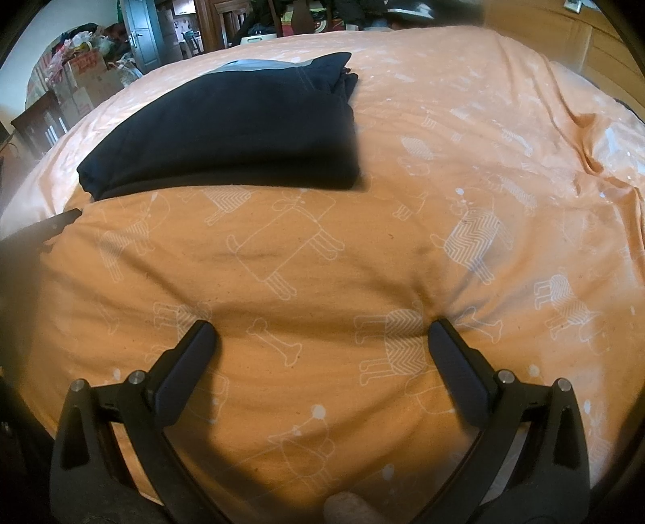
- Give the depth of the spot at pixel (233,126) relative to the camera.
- About 16.7 cm from the camera.
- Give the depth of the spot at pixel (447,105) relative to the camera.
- About 23.1 cm from the camera.
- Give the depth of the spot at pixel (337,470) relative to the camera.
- About 7.4 cm from the camera.
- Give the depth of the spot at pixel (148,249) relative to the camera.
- About 12.3 cm from the camera.
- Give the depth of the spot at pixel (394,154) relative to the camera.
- About 17.1 cm from the camera.
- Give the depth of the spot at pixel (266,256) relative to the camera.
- About 11.8 cm from the camera.
